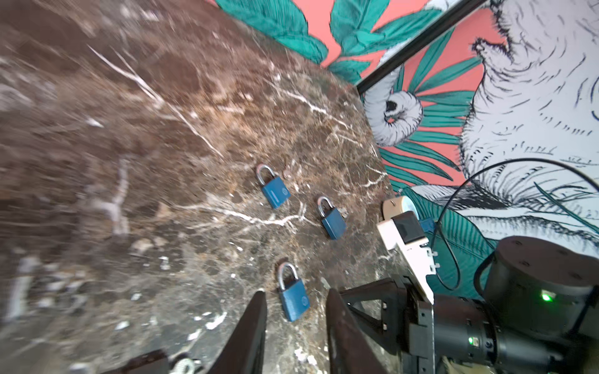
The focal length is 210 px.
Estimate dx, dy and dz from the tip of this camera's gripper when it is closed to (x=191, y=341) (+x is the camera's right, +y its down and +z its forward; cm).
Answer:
(-9.6, 9.2, 10.4)

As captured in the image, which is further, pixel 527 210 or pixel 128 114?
pixel 527 210

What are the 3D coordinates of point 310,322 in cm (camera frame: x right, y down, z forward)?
(2.4, 18.4, 29.0)

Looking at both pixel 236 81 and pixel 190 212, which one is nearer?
pixel 190 212

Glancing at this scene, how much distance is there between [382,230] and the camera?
0.25 m

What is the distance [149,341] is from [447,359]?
309 millimetres

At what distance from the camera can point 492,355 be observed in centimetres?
20.0

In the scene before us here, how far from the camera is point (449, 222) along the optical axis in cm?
58.4

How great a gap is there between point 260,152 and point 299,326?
0.779 ft

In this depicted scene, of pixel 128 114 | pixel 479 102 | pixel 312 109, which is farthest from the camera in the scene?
pixel 479 102

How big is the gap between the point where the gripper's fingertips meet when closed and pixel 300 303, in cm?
20.6

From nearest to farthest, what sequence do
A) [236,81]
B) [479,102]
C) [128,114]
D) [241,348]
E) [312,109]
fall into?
1. [241,348]
2. [128,114]
3. [236,81]
4. [312,109]
5. [479,102]

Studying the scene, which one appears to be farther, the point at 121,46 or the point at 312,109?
the point at 312,109

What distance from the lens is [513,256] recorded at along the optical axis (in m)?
0.19

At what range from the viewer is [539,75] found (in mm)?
464

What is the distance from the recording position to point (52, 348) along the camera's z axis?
5.80 inches

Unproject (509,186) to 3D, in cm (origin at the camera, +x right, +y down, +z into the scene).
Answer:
(51.5, 1.4, 49.9)

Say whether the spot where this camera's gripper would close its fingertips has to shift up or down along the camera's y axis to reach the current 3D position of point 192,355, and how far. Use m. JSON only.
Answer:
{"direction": "down", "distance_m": 0.102}

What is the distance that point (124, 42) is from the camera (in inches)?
9.88

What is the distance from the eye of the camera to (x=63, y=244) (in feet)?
0.55

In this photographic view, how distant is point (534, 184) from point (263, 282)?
2.048 feet

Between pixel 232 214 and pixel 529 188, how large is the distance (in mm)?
647

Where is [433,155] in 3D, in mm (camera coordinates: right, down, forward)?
(409, -69, 612)

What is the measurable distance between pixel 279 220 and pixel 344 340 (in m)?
0.25

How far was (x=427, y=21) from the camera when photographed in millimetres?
585

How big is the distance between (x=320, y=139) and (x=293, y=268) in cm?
26.8

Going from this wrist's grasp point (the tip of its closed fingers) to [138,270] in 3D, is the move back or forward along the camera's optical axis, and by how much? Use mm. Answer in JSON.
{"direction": "forward", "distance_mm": 97}
